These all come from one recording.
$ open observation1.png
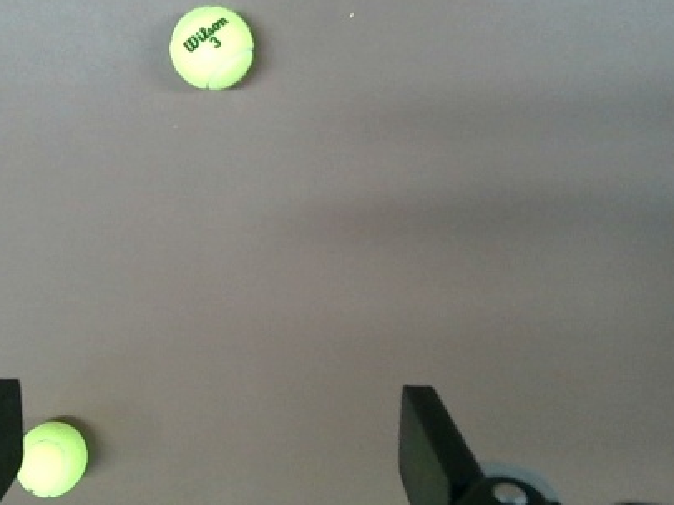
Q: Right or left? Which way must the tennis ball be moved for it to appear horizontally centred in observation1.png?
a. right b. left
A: a.
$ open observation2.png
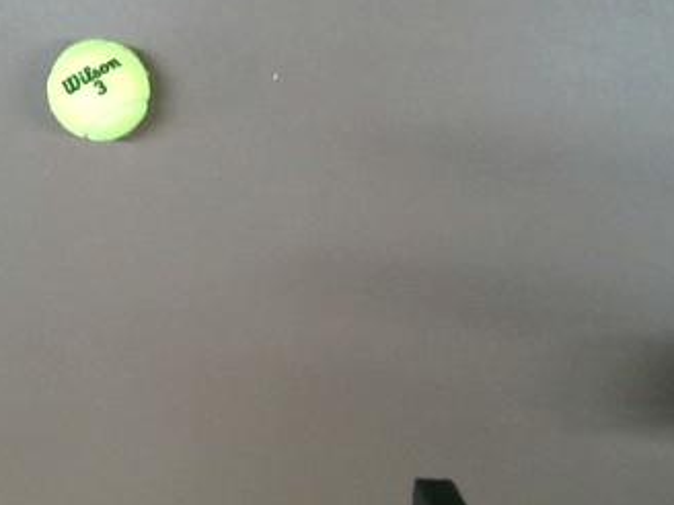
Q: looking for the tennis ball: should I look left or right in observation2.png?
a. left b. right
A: a.
